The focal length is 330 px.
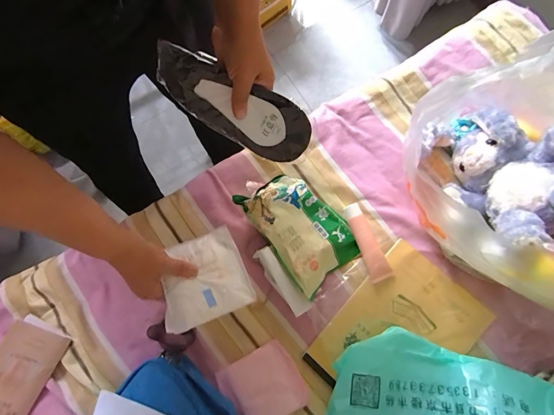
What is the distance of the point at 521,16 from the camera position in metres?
0.684

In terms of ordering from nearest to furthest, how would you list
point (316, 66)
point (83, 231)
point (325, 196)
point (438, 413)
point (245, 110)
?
1. point (83, 231)
2. point (245, 110)
3. point (438, 413)
4. point (325, 196)
5. point (316, 66)

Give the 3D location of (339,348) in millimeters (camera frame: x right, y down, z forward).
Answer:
(99, 223, 531)

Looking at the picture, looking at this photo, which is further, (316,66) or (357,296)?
(316,66)

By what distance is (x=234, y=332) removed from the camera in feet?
1.788

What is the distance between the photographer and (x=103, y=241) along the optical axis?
1.276 feet

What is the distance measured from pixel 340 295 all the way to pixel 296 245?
0.115 meters

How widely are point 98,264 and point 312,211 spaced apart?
38.0 cm

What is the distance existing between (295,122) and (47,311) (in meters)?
0.514

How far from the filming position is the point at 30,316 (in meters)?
0.537

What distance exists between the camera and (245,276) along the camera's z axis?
19.64 inches

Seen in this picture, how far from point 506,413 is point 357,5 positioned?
4.687ft

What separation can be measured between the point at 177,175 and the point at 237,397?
884 millimetres

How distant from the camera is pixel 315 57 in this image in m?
1.318

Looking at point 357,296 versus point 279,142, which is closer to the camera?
point 279,142

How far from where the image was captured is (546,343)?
1.799ft

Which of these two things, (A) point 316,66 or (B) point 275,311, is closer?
(B) point 275,311

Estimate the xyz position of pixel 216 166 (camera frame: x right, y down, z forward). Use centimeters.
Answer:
(-11.4, -7.6, 62.2)

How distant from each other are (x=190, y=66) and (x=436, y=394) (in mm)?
565

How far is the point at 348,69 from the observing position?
1.250 metres

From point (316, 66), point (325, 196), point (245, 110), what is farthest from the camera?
point (316, 66)

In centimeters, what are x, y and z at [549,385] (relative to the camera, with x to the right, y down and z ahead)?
(36.9, 24.1, 46.0)

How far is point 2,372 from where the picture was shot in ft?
1.627
